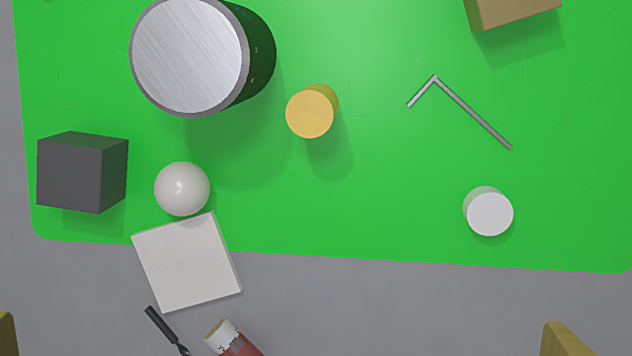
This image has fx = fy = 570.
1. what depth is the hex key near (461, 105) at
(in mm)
It's roughly 433 mm from the lens.
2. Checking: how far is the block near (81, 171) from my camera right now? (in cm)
I'd estimate 42.4 cm.
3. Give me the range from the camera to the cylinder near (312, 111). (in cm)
That's 37.9 cm.
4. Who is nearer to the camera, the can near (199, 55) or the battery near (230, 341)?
The closer one is the can.
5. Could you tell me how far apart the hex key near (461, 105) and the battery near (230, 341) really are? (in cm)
Estimated: 26.6 cm.
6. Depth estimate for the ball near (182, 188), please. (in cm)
Depth: 42.9 cm.
